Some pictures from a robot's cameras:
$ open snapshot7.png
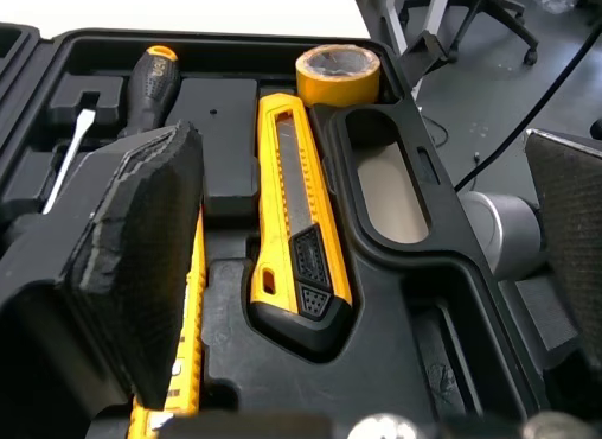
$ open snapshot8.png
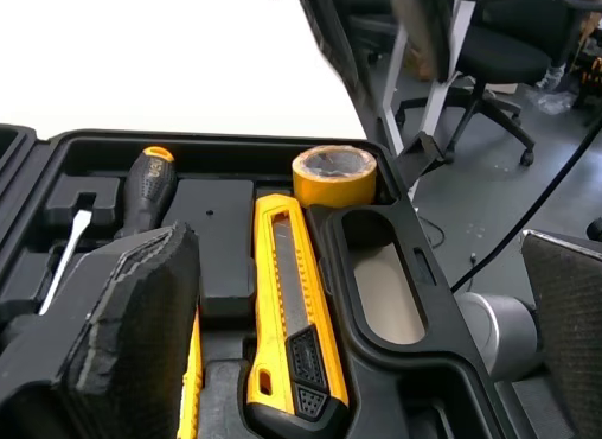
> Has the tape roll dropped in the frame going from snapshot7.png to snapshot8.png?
yes
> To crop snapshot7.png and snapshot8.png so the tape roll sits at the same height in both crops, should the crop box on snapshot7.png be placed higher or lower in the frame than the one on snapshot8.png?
higher
